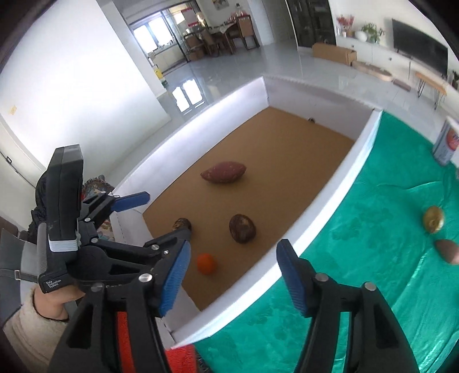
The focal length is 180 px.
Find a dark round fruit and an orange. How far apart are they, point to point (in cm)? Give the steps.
Dark round fruit: pixel (243, 229), depth ≈ 24.7 cm
Orange: pixel (206, 263), depth ≈ 24.2 cm
Difference in the image plane ≈ 7.3 cm
Depth difference = 24.7 − 24.2 = 0.5 cm
Distance = √(difference in the image plane² + depth difference²) = √(7.3² + 0.5²) = 7.3 cm
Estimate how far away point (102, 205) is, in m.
0.165
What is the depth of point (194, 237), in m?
0.292
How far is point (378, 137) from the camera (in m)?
0.279
